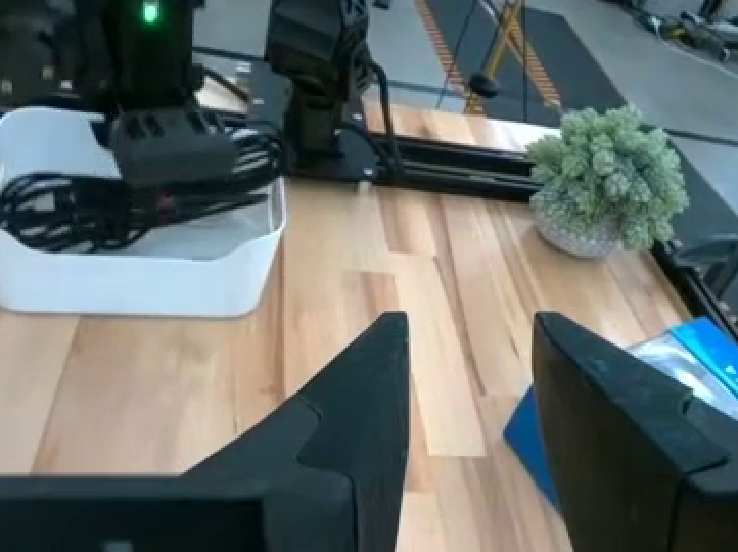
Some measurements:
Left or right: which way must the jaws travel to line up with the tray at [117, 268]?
left

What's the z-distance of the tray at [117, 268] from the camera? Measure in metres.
approximately 0.429m

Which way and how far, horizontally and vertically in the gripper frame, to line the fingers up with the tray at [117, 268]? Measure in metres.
0.207m to the left and 0.123m down

